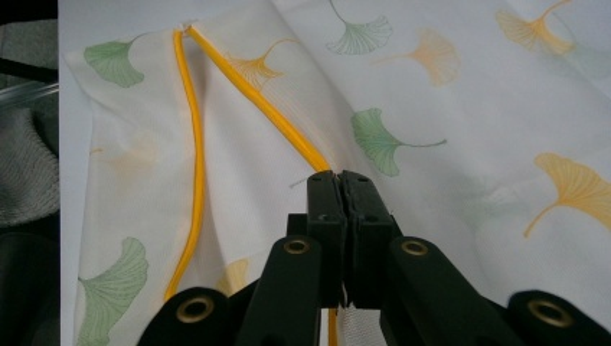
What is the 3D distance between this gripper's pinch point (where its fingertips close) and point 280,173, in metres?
0.083

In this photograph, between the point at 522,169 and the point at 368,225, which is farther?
the point at 522,169

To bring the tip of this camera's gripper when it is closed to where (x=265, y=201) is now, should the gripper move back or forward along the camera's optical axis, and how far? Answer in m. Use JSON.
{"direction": "forward", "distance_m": 0.072}

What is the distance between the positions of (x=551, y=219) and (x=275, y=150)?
16.0 centimetres

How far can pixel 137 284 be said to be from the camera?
0.171 metres

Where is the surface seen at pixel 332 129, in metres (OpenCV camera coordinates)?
(0.016, -0.027, 0.190)

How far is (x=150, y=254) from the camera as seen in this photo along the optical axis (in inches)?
7.00

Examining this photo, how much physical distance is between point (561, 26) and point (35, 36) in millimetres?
1658

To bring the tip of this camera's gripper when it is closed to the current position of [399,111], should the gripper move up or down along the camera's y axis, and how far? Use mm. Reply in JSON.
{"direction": "up", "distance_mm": 47}

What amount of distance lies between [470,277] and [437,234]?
0.026m

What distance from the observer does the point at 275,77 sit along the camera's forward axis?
0.217 m

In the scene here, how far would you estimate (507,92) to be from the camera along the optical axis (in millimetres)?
206

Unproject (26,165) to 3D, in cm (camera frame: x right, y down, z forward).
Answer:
(-29.9, -0.8, 33.3)

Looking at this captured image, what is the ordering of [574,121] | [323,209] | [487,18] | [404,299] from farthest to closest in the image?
[487,18] > [574,121] > [323,209] > [404,299]

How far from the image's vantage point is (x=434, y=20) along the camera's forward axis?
0.241m

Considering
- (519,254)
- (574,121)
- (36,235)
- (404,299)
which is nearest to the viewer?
(404,299)

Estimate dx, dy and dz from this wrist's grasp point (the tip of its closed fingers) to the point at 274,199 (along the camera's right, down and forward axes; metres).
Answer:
(-0.027, 0.009, 0.072)

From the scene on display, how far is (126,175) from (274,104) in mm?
107

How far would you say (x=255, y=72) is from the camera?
0.727 ft

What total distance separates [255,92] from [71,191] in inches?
5.46

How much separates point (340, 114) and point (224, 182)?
86mm

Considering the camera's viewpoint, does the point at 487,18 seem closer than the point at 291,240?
No

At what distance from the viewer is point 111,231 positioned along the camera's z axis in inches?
7.40

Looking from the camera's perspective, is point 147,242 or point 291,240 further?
point 147,242

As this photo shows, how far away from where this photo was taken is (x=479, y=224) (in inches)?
6.74

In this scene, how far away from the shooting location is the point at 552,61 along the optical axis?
0.214 meters

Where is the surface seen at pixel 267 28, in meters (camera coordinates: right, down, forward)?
(-0.030, -0.115, 0.249)
